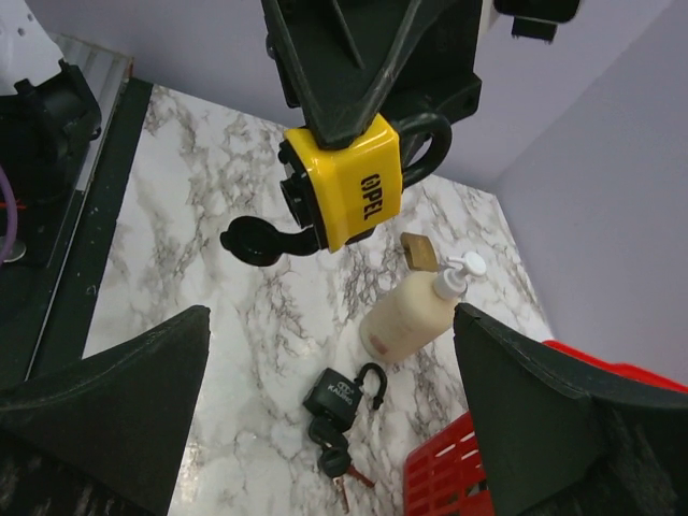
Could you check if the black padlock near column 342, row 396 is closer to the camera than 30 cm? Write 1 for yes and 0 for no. 0
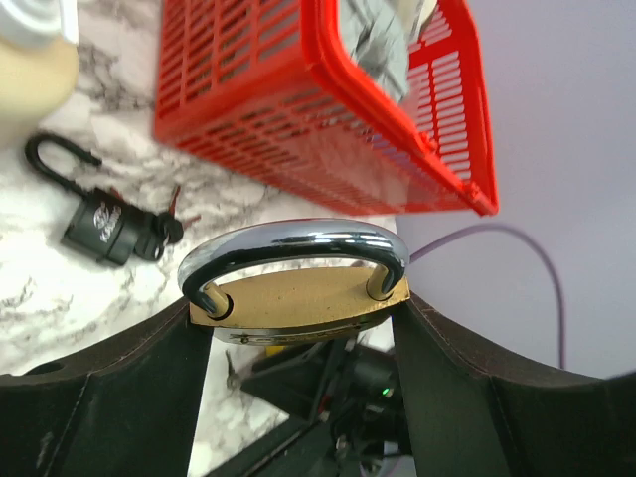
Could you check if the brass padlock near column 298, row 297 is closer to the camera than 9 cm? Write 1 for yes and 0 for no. 0
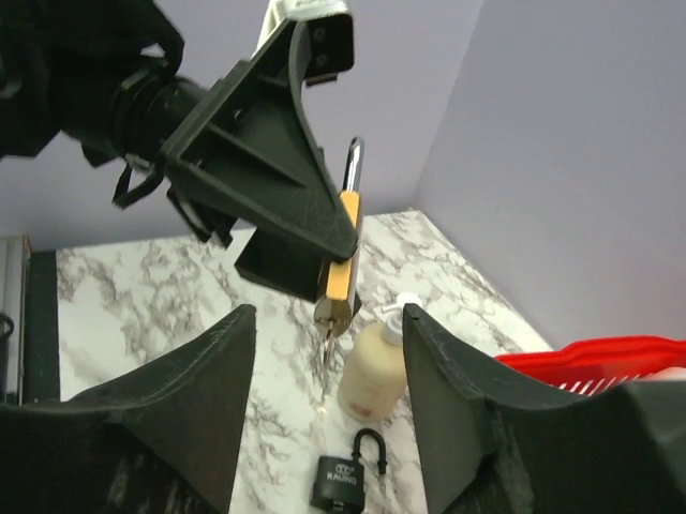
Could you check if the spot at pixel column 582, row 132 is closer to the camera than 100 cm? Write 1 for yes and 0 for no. 1
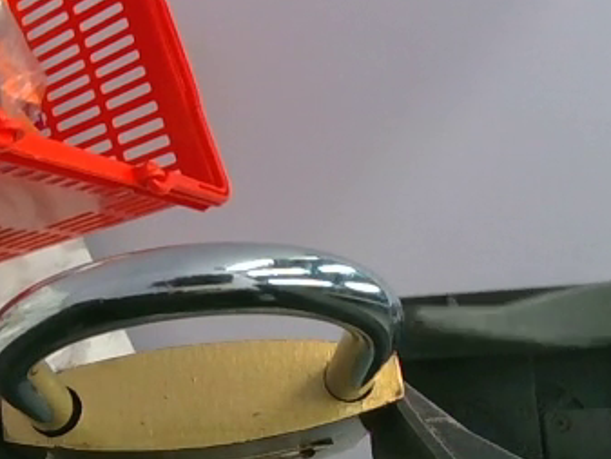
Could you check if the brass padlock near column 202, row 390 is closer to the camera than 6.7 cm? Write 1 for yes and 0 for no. 0
